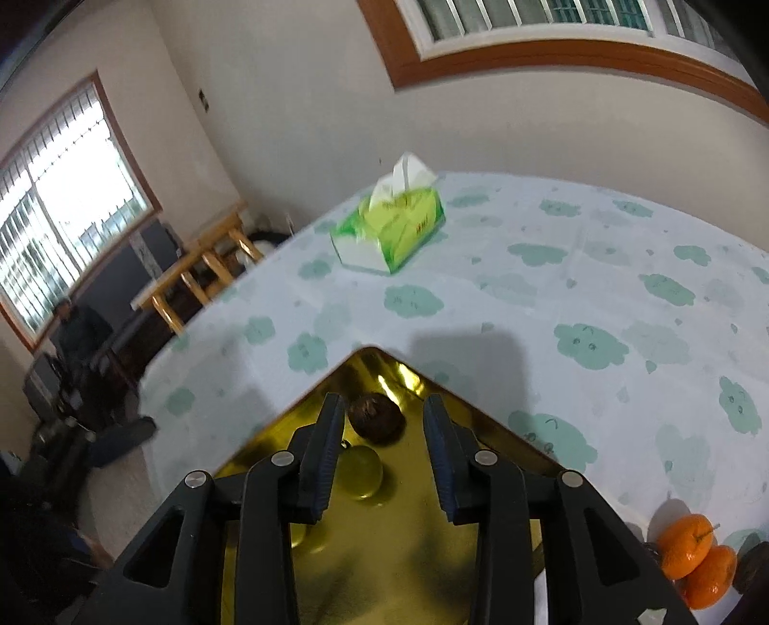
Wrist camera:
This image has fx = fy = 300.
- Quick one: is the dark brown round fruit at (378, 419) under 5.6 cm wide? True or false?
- true
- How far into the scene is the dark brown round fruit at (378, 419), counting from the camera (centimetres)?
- ~19.4 cm
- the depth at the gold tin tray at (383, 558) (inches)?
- ~5.6 in
